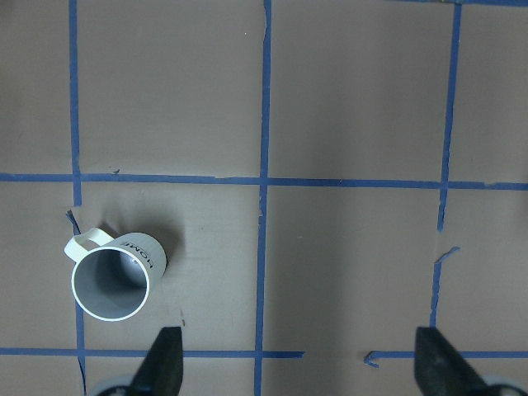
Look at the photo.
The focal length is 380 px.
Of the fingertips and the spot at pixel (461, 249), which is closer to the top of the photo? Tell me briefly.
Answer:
The spot at pixel (461, 249) is closer to the top edge than the fingertips.
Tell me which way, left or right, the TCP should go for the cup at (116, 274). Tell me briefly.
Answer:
Measured against the claw, the cup at (116, 274) lies left.
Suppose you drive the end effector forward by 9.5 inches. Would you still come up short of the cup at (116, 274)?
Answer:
Yes
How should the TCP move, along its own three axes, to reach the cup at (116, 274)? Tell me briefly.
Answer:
You'd move 8.4 inches left, 3.2 inches down and 13.4 inches forward.
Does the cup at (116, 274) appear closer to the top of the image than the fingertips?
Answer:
Yes.
